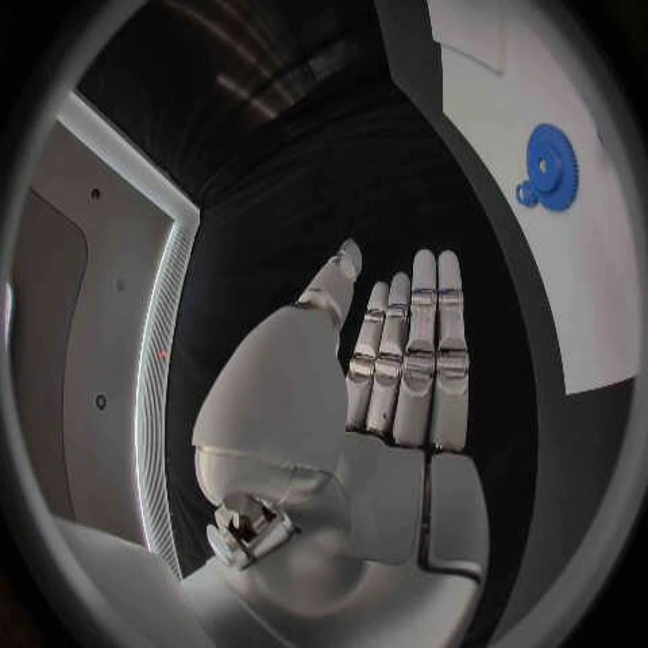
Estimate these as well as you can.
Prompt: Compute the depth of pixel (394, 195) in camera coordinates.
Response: It's about 66.8 centimeters away.

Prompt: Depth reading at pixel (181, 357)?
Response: 102.0 centimeters.

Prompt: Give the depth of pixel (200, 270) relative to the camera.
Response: 112.9 centimeters or so.

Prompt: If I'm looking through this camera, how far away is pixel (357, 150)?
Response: Depth: 80.9 centimeters.

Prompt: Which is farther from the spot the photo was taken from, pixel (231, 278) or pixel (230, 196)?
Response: Pixel (230, 196) is farther.

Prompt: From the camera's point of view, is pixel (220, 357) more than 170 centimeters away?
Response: no

